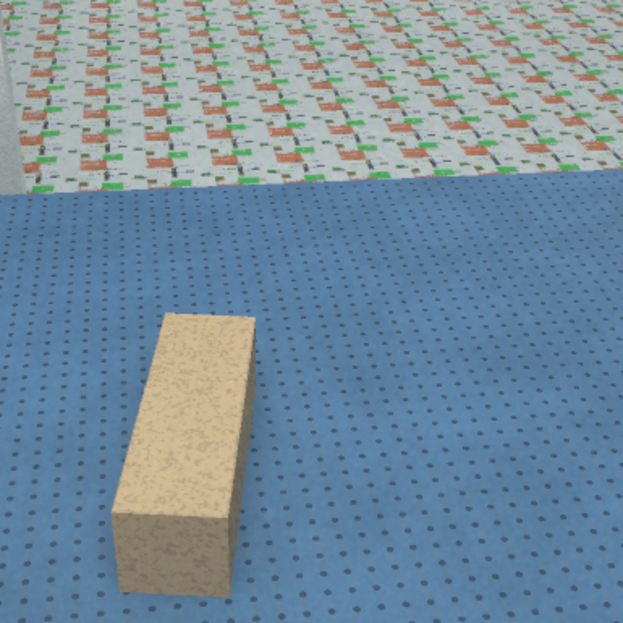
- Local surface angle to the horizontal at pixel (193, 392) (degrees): 0 degrees
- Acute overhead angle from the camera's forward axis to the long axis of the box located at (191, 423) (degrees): 1 degree
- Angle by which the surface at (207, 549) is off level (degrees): 90 degrees
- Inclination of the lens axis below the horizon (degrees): 33 degrees
